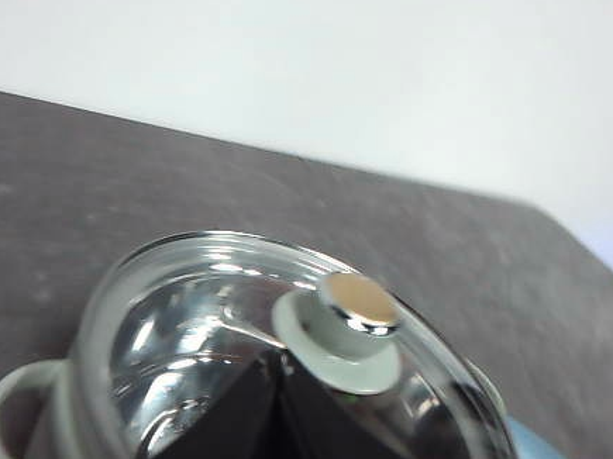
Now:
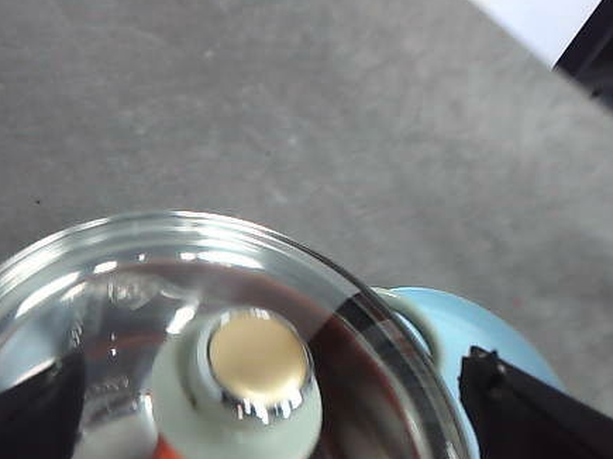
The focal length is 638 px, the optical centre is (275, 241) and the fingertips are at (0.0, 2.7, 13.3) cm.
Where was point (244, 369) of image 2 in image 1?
[351, 302]
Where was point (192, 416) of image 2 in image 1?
[305, 336]
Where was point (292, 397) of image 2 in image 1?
[381, 326]
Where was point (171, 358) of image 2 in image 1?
[289, 301]
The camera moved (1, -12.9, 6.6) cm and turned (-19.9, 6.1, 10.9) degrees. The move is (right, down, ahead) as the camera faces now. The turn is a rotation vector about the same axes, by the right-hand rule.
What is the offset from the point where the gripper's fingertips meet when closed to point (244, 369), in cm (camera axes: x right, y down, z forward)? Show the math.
Same point in image 1: (351, 302)
Lens distortion: small
Corrected for the turn = (351, 302) rotated by (19.9, -6.1, -10.9) degrees = (273, 69)
Disparity in y = 69 − 369 = -300 px
Pixels from centre = 69 − 241 = -172 px
Depth = (focal length × move down − pixels from centre × move ahead) / disparity = (638 × (-12.9) − (-172) × 6.6) / (-300) = (-8230.2 − (-1135.2)) / (-300) = -7095 / (-300) = 23.6 cm
Right of the camera = (x − centre x) × depth / focal length = (244 − 275) × 23.6 / 638 = -1.1 cm
Down from the camera = (y − centre y) × depth / focal length = (369 − 241) × 23.6 / 638 = 4.7 cm
Offset = (right, down, depth) − fingertips = (-1.1, 4.7, 23.6) − (0.0, 2.7, 13.3) = (-1.1, 2.0, 10.3) cm
Between the fingers? no
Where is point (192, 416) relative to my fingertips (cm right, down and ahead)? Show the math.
Same point in image 1: (305, 336)
Lens distortion: small
Corrected for the turn = (305, 336) rotated by (19.9, -6.1, -10.9) degrees = (233, 112)
Disparity in y = 112 − 416 = -304 px
Pixels from centre = 112 − 241 = -129 px
Depth = (focal length × move down − pixels from centre × move ahead) / disparity = (638 × (-12.9) − (-129) × 6.6) / (-304) = (-8230.2 − (-851.4)) / (-304) = -7378.8 / (-304) = 24.3 cm
Right of the camera = (x − centre x) × depth / focal length = (192 − 275) × 24.3 / 638 = -3.2 cm
Down from the camera = (y − centre y) × depth / focal length = (416 − 241) × 24.3 / 638 = 6.7 cm
Offset = (right, down, depth) − fingertips = (-3.2, 6.7, 24.3) − (0.0, 2.7, 13.3) = (-3.2, 4.0, 11.0) cm
Between the fingers? no
